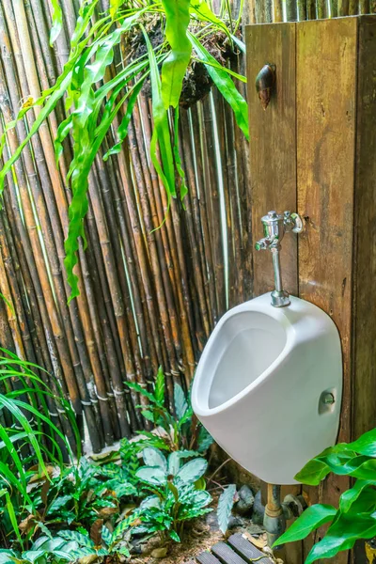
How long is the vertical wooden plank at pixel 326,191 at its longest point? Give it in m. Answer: Approx. 1.385 metres.
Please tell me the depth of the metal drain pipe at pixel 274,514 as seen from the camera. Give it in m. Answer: Approx. 2.490 metres.
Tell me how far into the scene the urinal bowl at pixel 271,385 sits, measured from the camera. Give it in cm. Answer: Approx. 219.4 centimetres.
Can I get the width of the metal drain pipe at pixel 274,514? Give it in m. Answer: Approx. 0.057 metres.
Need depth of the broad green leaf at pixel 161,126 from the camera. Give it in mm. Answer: Approx. 2109 millimetres.
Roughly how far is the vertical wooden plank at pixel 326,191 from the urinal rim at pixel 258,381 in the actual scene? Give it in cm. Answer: Approx. 52.3 centimetres.
